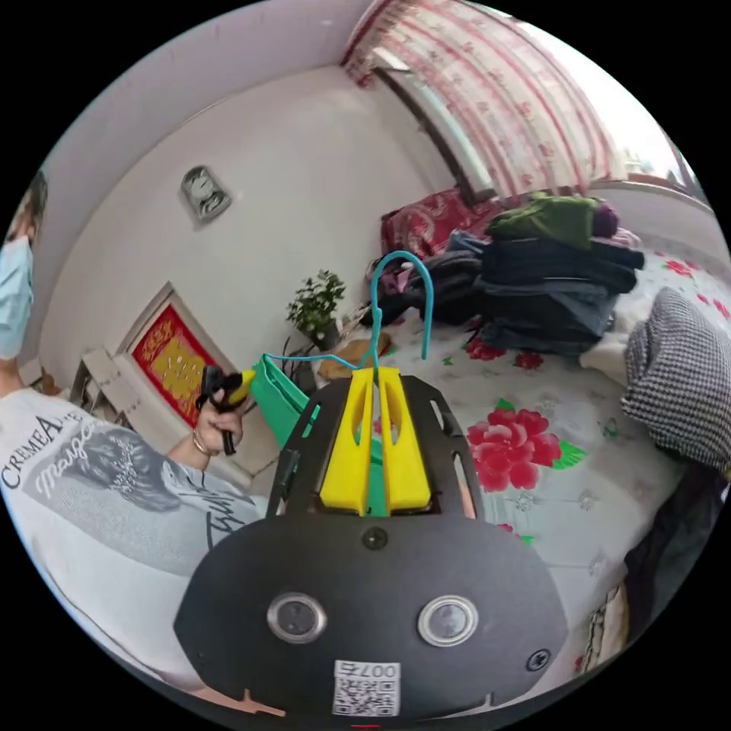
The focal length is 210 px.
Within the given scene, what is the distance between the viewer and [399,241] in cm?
129.0

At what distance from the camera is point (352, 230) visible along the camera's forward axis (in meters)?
1.384

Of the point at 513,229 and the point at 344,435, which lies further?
the point at 513,229

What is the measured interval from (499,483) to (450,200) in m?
1.635

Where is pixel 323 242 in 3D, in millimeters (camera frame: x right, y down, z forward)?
(-311, -952, 1352)

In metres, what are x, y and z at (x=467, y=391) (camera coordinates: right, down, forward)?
(0.250, 0.038, 0.500)

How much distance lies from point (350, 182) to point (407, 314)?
3.940 ft

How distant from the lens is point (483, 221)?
44.81 inches

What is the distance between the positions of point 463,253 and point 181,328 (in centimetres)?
191.3

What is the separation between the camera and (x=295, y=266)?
1351mm

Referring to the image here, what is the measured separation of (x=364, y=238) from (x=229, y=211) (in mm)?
1028

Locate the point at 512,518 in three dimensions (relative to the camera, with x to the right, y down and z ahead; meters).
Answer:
(0.226, 0.220, 0.242)

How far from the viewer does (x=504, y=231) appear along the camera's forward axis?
1.044ft

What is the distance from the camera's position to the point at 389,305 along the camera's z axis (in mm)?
1171

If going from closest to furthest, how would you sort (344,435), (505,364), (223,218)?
(344,435) → (505,364) → (223,218)

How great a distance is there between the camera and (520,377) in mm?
436

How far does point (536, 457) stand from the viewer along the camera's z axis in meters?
0.290

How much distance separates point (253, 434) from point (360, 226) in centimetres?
190.0

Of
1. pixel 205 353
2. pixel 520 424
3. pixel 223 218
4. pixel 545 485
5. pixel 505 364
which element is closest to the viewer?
pixel 545 485

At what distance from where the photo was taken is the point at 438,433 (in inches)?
3.06

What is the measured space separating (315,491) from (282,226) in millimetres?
1693

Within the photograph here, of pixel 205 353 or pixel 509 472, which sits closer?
pixel 509 472

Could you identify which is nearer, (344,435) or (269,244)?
(344,435)
